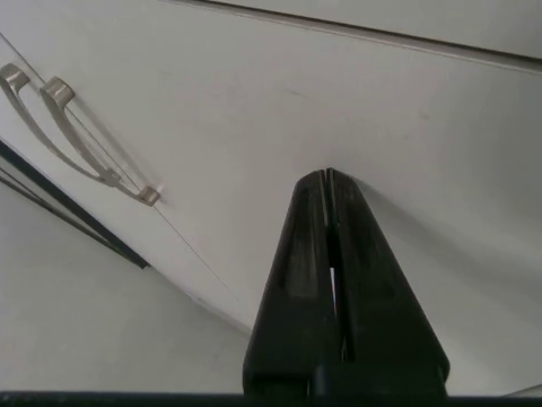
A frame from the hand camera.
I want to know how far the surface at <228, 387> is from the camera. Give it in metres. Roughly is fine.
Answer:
0.80 metres
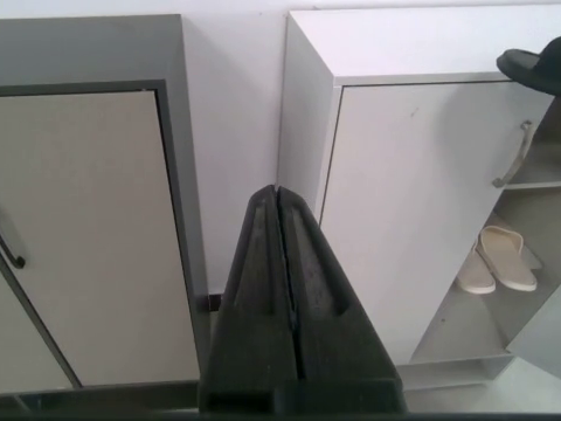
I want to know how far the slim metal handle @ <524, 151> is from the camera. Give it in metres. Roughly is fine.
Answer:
0.47 metres
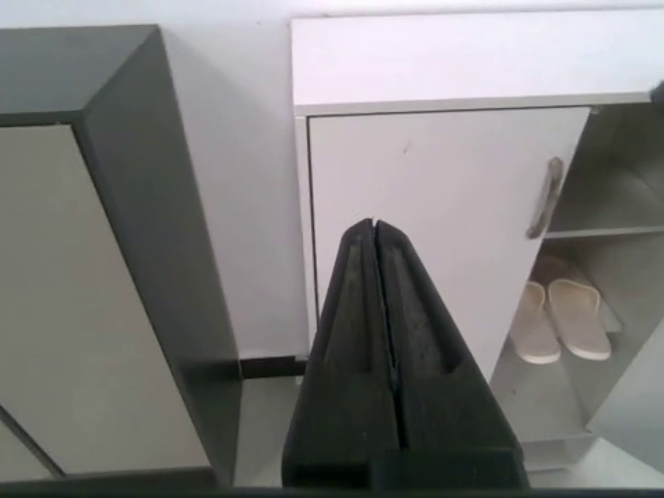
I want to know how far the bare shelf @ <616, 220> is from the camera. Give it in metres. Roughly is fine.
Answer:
0.57 metres
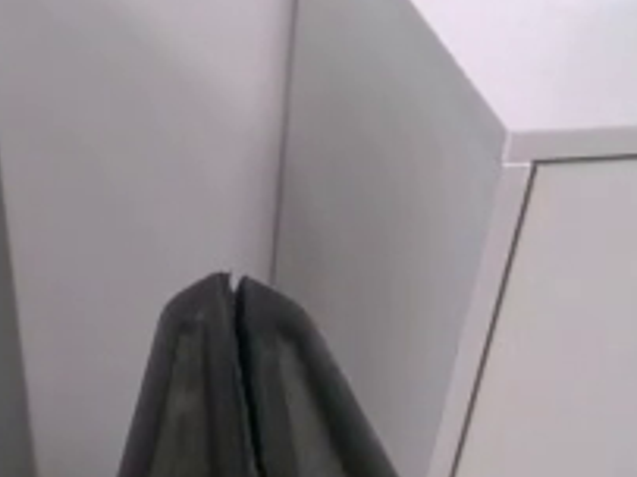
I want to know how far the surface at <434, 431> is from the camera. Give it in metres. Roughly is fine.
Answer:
0.36 metres
